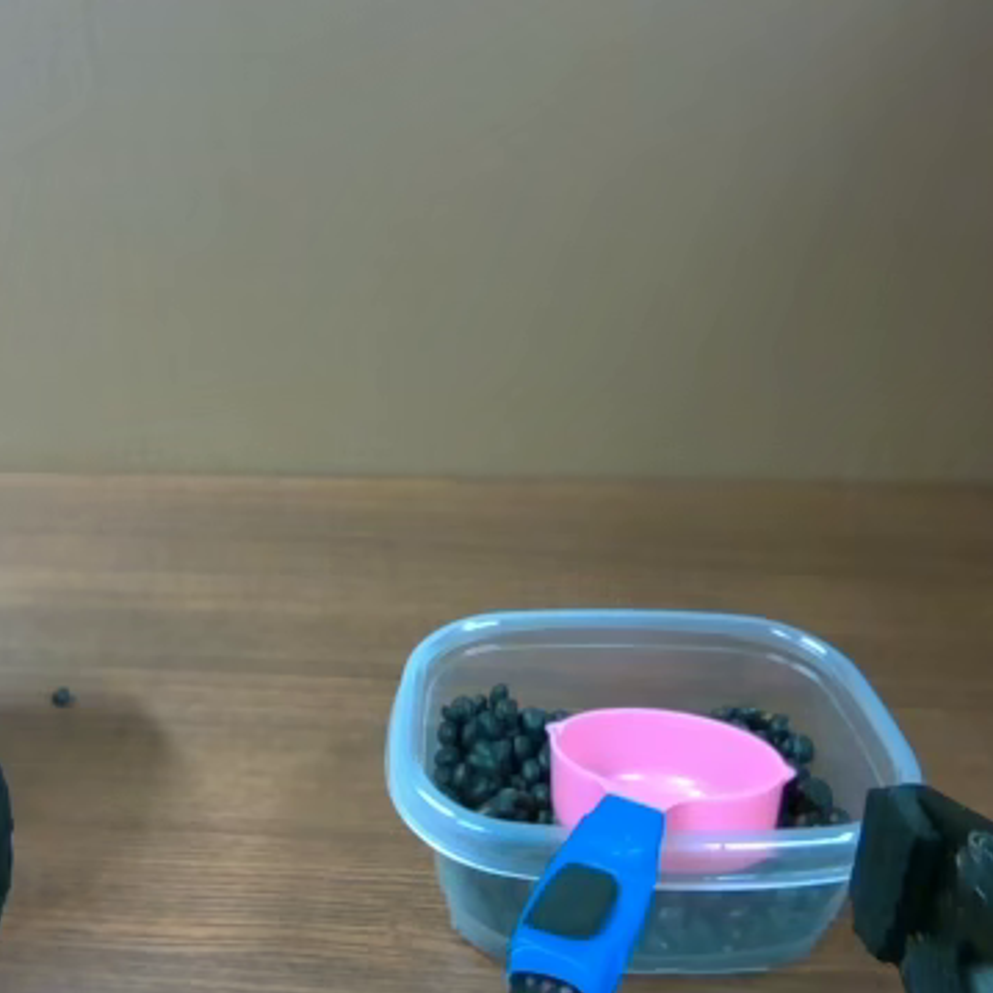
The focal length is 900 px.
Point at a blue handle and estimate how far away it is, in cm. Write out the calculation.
Pixel: (576, 936)
Edge pixels: (541, 882), (643, 924)
Apparent size = sqrt((643 - 541)^2 + (924 - 882)^2) = 110 px
Physical size: about 2.4 cm
Depth = focal length * physical size / apparent size = 900 * 2.4 / 110 = 19.6 cm
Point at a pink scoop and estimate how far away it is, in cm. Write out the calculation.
Pixel: (681, 762)
Edge pixels: (551, 771), (792, 771)
Apparent size = 792 - 551 = 241 px
Physical size: about 7.5 cm
Depth = focal length * physical size / apparent size = 900 * 7.5 / 241 = 28.0 cm
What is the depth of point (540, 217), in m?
0.567
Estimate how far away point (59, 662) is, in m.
0.437
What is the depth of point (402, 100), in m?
0.540
